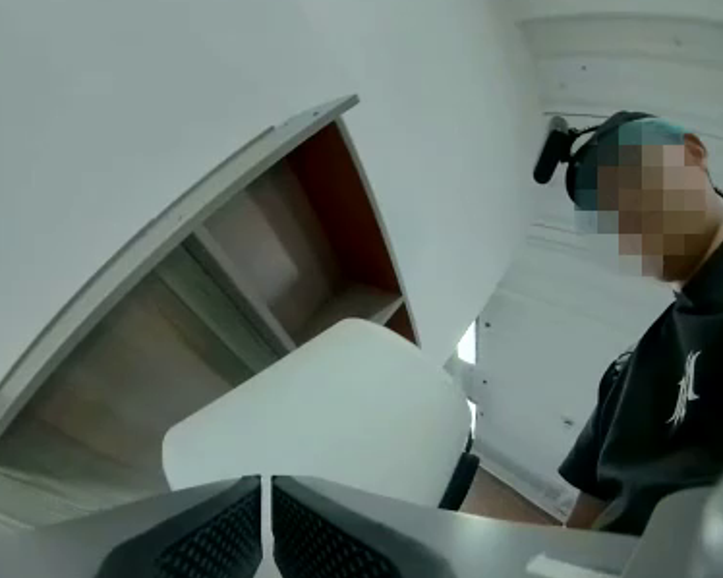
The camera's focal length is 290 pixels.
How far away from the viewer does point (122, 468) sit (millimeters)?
315 mm

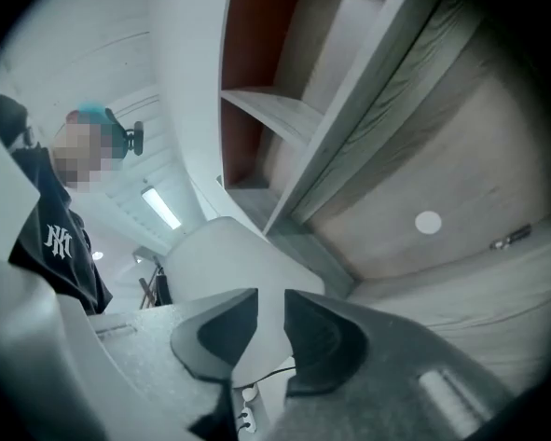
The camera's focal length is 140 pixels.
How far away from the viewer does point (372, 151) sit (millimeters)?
192 mm

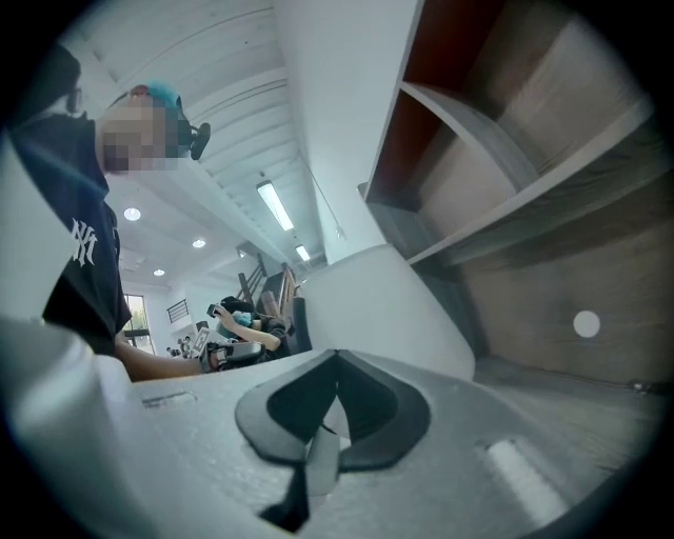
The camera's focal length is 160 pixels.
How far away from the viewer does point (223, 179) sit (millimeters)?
1614 mm

